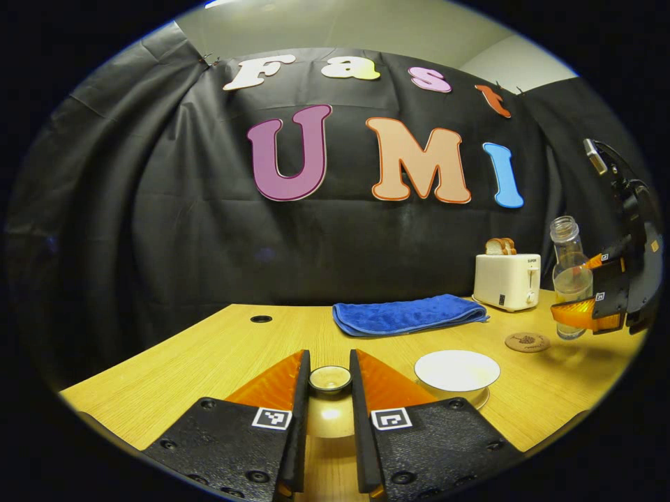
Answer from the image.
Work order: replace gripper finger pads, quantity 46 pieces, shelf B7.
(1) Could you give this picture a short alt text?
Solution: A wide-angle view past two gripper jaws shows a tabletop with a few kitchen items in front of a black curtain with colourful letters.
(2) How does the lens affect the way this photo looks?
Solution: The fisheye lens bends the scene and leaves the corners of the frame black, though most of the view is fairly sharp.
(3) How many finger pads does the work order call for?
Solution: The work order calls for 46 pieces.
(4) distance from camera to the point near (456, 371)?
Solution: 16.0 cm
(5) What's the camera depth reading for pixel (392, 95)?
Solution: 62.3 cm
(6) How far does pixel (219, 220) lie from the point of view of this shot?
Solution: 60.1 cm
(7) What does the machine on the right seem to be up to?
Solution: Holding a clear bottle
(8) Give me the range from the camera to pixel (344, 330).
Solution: 40.3 cm
